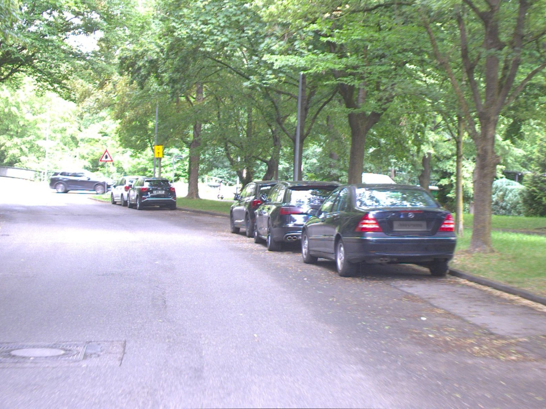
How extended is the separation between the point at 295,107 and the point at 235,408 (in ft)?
139

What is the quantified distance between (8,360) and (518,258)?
38.7 ft

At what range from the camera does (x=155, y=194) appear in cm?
5405

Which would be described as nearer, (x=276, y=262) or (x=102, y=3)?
(x=276, y=262)

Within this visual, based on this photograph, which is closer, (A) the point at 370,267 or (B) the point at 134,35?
(A) the point at 370,267

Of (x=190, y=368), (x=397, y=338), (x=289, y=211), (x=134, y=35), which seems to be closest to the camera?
(x=190, y=368)

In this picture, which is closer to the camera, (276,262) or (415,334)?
(415,334)

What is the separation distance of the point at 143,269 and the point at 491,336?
900cm

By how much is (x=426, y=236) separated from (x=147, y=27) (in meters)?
35.6

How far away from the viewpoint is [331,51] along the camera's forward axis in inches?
1226

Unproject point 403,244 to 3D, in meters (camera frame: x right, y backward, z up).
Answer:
(1.88, -16.86, -0.57)

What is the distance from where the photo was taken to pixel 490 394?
8202mm

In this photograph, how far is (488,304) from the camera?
14278mm

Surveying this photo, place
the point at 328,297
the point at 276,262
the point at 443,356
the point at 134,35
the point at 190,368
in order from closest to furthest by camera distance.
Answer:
the point at 190,368, the point at 443,356, the point at 328,297, the point at 276,262, the point at 134,35

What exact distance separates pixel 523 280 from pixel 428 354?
259 inches

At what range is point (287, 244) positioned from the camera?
2370cm

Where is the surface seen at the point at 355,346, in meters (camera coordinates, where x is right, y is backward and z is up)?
(0.75, -10.62, -1.28)

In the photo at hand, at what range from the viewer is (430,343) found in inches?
430

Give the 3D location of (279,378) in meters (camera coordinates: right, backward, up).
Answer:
(0.05, -8.97, -1.32)

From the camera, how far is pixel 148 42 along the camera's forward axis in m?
53.2

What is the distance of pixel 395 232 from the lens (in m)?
16.9

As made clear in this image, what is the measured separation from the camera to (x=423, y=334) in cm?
1140

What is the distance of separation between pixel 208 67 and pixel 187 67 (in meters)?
7.45
